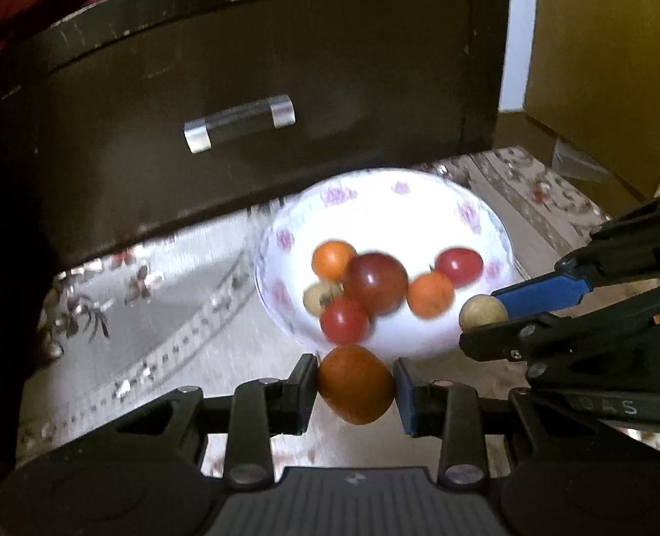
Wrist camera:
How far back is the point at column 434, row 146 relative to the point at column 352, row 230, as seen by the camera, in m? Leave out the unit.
0.064
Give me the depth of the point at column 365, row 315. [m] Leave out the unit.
0.213
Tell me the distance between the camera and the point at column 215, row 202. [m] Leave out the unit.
0.326
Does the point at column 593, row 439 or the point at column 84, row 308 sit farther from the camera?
point at column 84, row 308
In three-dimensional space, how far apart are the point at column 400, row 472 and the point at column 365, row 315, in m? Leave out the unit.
0.154
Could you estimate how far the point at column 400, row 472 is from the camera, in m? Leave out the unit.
0.059
